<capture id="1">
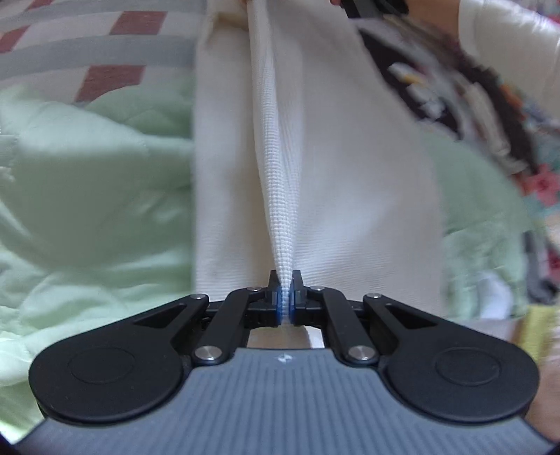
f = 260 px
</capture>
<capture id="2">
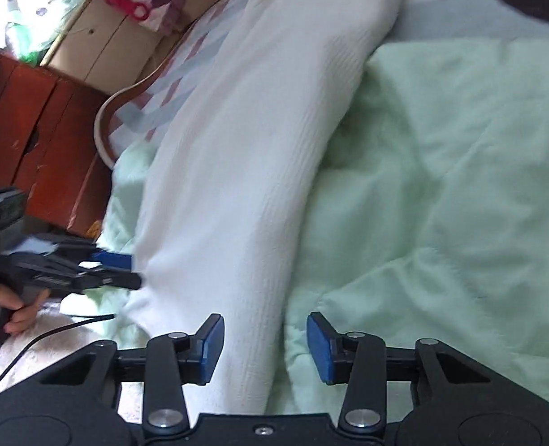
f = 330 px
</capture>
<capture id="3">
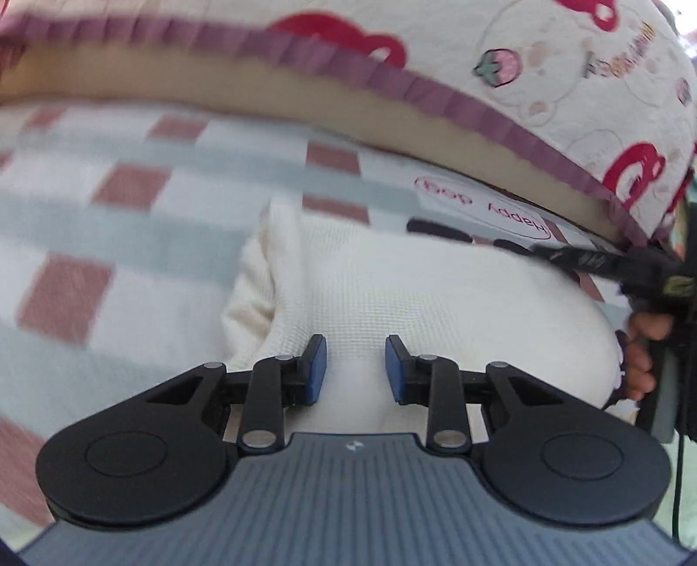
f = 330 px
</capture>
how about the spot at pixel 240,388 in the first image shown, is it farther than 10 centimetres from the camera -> No
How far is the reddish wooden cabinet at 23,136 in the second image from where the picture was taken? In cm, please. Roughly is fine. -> I'd estimate 62 centimetres.
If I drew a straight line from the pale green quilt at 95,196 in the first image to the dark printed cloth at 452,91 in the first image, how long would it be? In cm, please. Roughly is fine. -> About 87 centimetres.
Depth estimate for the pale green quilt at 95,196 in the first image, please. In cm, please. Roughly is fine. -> The pale green quilt at 95,196 in the first image sits about 16 centimetres away.
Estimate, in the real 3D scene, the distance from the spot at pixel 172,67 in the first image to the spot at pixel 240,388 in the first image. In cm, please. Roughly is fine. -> Best guess: 30 centimetres.
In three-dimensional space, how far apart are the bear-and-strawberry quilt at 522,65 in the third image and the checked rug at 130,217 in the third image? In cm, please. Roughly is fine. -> The distance is about 54 centimetres.
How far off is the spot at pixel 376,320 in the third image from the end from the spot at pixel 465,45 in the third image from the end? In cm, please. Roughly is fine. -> I get 102 centimetres.
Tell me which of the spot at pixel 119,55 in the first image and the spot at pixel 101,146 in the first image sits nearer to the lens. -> That's the spot at pixel 101,146 in the first image.
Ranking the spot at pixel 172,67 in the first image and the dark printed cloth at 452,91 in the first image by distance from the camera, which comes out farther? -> The dark printed cloth at 452,91 in the first image is further away.
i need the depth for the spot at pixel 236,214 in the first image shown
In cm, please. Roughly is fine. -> 17 centimetres or so.
